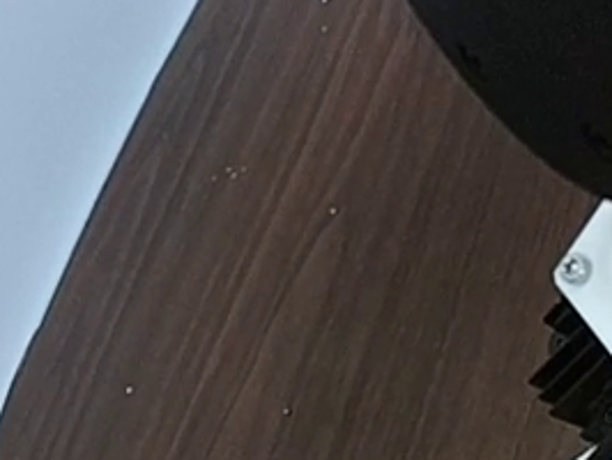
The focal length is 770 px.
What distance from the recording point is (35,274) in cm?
54.9

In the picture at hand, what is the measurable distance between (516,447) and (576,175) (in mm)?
191

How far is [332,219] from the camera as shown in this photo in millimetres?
390

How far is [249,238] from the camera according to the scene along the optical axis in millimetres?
425

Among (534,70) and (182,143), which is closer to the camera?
(534,70)

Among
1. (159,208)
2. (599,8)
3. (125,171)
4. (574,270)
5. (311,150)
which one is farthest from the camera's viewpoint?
(125,171)

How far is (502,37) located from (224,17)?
51.4cm

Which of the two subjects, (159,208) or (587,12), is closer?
(587,12)

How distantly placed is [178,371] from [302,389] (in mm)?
92

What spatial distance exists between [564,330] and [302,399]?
189mm

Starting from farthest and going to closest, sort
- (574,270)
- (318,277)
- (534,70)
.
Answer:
(318,277) → (574,270) → (534,70)

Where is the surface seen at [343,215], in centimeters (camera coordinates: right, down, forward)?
(1.9, -0.7, 38.8)

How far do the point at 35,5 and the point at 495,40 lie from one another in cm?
53.2

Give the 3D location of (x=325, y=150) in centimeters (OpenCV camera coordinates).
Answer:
(1.1, -4.3, 42.2)

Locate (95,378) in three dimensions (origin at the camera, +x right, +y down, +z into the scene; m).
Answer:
(-0.128, 0.089, 0.453)

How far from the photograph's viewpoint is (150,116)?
0.57 meters

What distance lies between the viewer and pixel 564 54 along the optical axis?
81mm

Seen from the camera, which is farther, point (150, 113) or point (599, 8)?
point (150, 113)

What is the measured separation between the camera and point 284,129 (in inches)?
17.94

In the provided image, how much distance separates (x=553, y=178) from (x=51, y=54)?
0.40 m

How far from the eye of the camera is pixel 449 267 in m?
0.33

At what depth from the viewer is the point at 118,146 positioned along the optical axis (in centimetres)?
60.4

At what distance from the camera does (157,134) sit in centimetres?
55.2
